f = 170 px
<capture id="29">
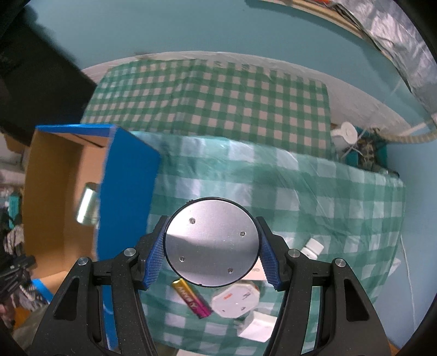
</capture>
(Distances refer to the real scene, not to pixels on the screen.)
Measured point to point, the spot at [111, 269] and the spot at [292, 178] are twenty-three centimetres apart.
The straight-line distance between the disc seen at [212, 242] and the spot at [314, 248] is sixteen centimetres.
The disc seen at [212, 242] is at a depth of ten centimetres.
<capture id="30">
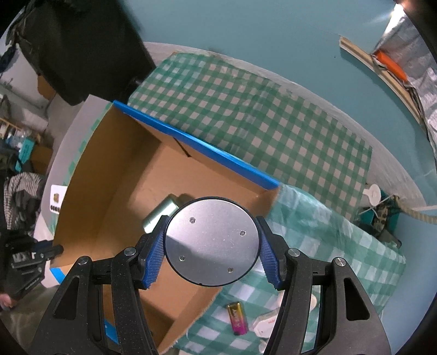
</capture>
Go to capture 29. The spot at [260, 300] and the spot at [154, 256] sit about twenty-one centimetres from each other.
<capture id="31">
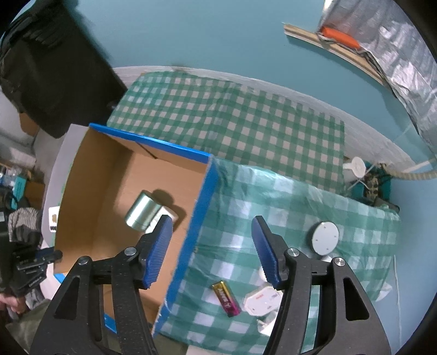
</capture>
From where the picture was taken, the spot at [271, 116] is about sixty-seven centimetres away.
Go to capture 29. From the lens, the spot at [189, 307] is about twenty centimetres away.
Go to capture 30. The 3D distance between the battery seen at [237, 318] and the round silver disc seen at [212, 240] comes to twenty-three centimetres.
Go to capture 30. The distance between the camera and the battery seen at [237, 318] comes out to twenty centimetres.
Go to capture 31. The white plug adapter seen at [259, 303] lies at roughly twenty-one centimetres from the camera.
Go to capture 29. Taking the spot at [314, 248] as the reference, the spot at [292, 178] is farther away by four centimetres.
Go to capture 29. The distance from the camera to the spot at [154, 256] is eight centimetres.
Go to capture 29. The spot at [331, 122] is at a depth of eighty-one centimetres.
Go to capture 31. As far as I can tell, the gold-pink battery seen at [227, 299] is twenty-three centimetres from the camera.
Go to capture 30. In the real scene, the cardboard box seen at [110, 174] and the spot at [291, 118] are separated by sixty-five centimetres, point to point.
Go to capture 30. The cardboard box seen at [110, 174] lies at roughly twenty-four centimetres from the camera.
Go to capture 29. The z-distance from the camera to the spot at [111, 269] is seven centimetres.
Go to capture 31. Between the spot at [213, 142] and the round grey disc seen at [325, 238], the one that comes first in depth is the round grey disc seen at [325, 238].
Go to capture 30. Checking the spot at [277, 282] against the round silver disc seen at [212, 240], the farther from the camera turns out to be the round silver disc seen at [212, 240].
